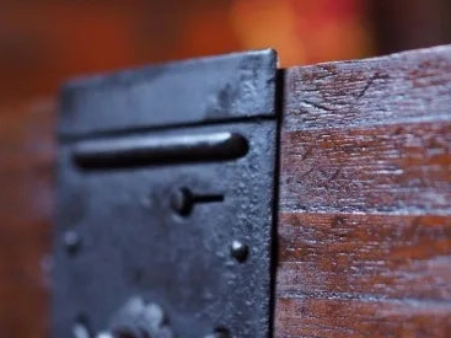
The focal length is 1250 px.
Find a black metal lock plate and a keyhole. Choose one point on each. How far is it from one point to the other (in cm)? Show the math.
Black metal lock plate: at (166, 239), depth ~ 36.3 cm
Keyhole: at (191, 199), depth ~ 35.7 cm
Gap across the image ~ 1.3 cm
Depth gap = 36.3 - 35.7 = 0.6 cm
Straight-line distance = sqrt(gap across the image**2 + depth gap**2) = sqrt(1.3**2 + 0.6**2) = 1.4 cm
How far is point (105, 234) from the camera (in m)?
0.386
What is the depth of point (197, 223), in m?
0.355
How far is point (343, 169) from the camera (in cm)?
32.4
